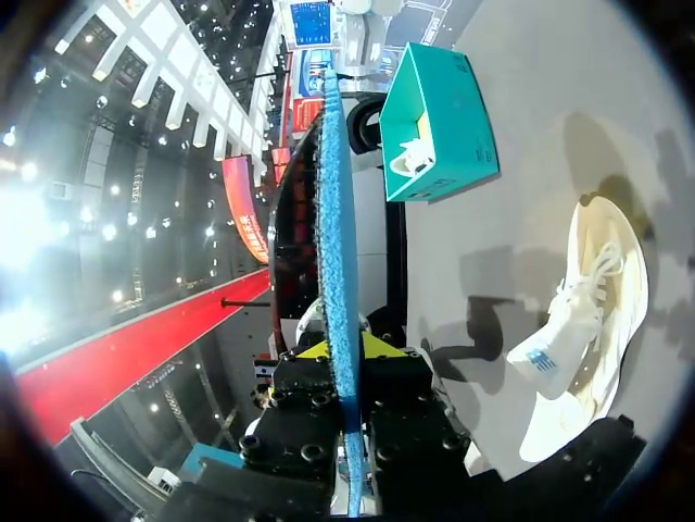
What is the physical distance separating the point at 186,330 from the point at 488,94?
645.9 cm

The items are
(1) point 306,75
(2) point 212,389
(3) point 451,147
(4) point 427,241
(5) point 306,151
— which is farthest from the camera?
(1) point 306,75

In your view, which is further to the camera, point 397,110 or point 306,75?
point 306,75

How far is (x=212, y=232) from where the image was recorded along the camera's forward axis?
581.2cm

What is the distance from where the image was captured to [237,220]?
598.7 centimetres

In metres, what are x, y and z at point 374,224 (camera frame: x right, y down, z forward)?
(0.250, -0.302, 2.653)

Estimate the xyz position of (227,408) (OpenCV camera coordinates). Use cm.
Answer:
(-409.1, 516.3, 540.4)

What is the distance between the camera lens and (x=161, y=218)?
3980 mm

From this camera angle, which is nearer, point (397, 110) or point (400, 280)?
point (397, 110)

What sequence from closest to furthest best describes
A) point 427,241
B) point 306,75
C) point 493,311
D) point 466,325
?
point 493,311, point 466,325, point 427,241, point 306,75

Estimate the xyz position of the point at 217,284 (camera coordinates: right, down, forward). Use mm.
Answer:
(-3988, 999, 5948)

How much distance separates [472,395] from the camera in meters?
0.416

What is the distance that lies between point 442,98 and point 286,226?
8.347 ft

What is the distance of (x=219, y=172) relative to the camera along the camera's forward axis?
5.860 m

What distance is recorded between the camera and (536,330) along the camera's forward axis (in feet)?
0.849

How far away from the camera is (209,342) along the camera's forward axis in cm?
533.9

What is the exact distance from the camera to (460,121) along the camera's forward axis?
332 mm

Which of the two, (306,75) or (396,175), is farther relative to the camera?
(306,75)

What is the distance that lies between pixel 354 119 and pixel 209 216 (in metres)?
5.187

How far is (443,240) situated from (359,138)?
2.368 m

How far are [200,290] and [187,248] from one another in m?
1.223

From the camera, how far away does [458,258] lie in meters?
0.535

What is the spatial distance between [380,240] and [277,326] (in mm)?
1661
